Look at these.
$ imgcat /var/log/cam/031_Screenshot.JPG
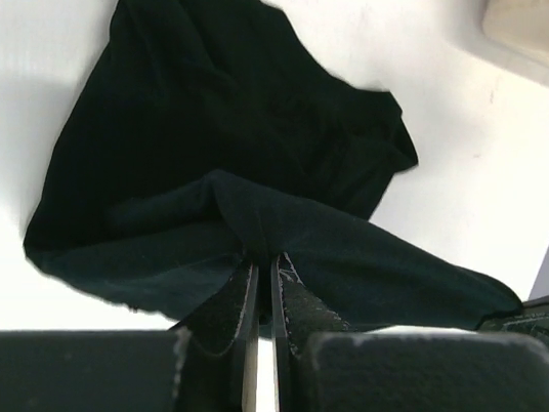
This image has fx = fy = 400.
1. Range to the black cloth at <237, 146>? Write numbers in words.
Thirty centimetres
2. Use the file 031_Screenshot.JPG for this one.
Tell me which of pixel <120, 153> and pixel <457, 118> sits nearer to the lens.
Pixel <120, 153>
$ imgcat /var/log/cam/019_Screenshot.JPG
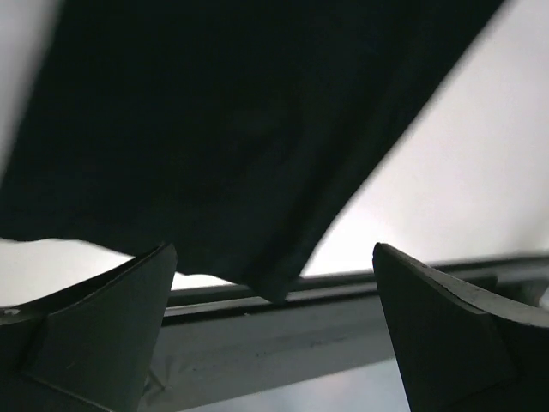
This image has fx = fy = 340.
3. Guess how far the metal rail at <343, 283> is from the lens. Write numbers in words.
Thirty-four centimetres
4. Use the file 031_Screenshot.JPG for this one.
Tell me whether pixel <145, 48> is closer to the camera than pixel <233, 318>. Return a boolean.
False
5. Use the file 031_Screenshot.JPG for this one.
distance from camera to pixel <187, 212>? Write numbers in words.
Twenty-three centimetres
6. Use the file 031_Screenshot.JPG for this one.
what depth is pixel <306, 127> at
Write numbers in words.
Thirty-three centimetres
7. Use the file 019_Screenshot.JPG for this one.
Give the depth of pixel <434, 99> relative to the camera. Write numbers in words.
Twenty-five centimetres
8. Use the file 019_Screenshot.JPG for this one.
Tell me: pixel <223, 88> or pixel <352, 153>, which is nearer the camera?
Pixel <223, 88>
